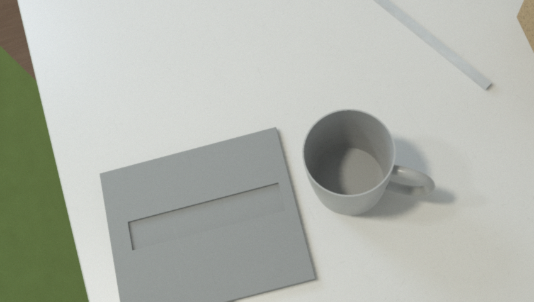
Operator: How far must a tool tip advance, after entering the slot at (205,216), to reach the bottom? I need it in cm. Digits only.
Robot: 0.4
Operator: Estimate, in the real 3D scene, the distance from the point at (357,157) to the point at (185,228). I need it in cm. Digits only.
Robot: 18.8
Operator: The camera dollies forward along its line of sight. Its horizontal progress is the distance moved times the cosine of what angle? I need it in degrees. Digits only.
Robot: 70
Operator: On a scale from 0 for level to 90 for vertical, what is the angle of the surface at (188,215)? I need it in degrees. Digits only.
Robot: 0
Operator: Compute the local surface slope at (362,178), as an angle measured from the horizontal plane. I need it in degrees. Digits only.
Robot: 0
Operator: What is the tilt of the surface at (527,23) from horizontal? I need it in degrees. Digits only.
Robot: 90
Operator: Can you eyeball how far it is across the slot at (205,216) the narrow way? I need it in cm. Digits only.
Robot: 3.0
